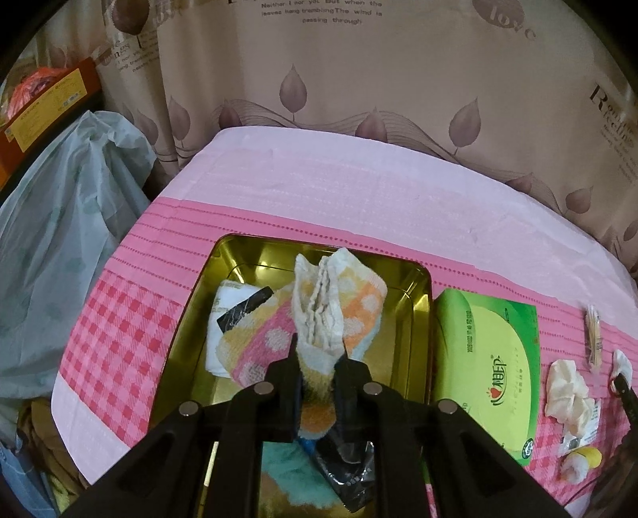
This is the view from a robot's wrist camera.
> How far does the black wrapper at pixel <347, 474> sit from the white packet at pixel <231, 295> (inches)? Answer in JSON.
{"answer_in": 6.0}
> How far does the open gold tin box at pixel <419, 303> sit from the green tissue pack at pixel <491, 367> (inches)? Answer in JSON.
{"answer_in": 3.1}
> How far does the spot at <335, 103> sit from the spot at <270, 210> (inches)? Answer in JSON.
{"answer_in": 8.7}
